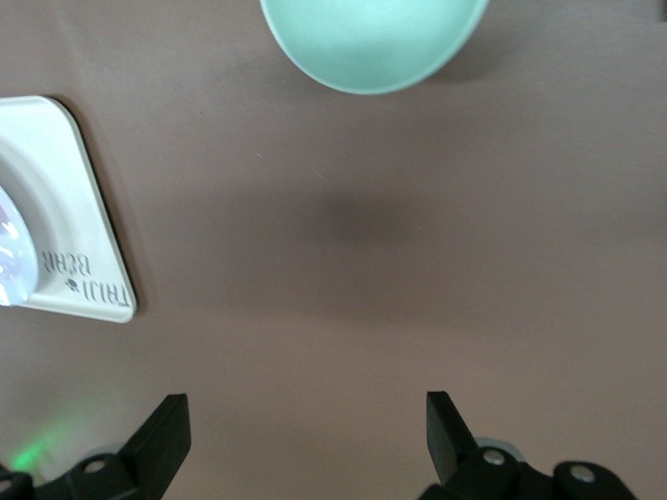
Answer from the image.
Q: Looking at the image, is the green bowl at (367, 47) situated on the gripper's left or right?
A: Right.
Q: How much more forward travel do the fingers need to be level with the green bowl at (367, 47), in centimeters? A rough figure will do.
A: Roughly 13 cm.
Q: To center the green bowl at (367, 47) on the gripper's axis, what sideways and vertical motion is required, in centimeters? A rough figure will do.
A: Right 3 cm and up 18 cm.
